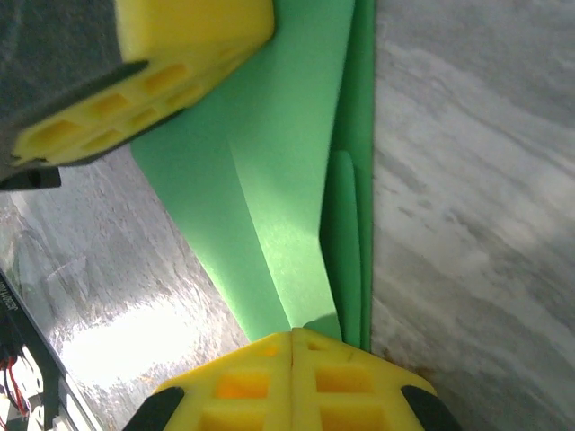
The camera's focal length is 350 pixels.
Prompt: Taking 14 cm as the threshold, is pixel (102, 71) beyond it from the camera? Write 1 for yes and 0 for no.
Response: 0

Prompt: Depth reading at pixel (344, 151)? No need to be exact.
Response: 8 cm.

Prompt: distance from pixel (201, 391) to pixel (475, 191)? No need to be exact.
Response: 6 cm.

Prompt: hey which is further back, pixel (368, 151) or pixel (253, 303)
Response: Pixel (253, 303).

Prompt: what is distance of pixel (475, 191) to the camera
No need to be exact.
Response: 6 cm.

